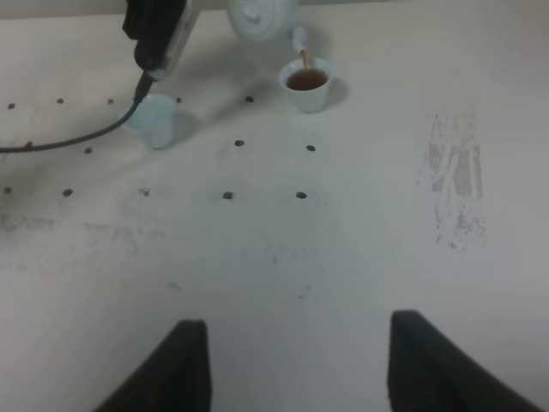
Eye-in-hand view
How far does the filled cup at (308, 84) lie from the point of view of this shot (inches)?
21.6 in
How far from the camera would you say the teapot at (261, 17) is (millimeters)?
495 mm
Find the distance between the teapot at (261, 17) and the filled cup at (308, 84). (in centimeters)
8.9 cm
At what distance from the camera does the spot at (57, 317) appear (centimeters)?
44.0 cm
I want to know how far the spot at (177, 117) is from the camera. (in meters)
0.592 m
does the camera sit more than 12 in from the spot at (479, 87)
yes
